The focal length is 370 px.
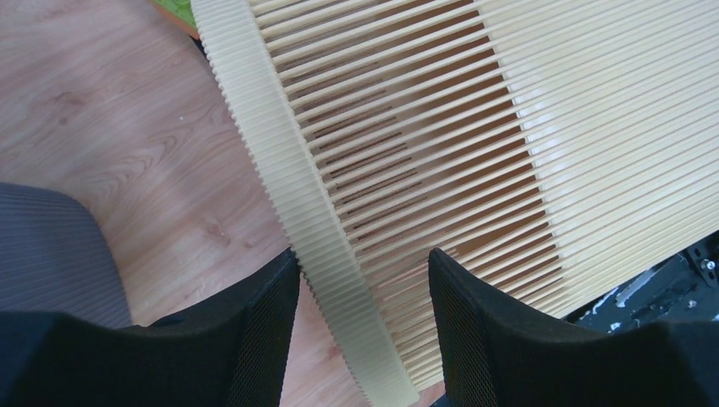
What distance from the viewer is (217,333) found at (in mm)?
66

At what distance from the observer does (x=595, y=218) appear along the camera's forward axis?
16.0cm

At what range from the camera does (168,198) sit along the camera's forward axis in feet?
1.160

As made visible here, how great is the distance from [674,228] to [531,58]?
10.8 cm

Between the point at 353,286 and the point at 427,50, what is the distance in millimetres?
97

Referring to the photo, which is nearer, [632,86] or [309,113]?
[309,113]

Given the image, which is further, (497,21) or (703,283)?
(703,283)

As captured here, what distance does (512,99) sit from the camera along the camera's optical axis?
0.150 metres

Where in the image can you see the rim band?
[297, 203]

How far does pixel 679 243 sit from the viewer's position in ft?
0.578

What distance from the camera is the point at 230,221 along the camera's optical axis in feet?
1.193

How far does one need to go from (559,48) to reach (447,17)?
51 millimetres

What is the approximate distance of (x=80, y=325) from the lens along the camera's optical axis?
1.53 inches

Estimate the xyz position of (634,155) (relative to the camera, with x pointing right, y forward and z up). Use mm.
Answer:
(119, 160, 23)

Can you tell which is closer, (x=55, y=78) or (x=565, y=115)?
(x=565, y=115)

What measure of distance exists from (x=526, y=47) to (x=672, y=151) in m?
0.083

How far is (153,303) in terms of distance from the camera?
13.89 inches

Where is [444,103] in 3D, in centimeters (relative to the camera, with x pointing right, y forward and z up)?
(3.1, 14.5, 4.1)
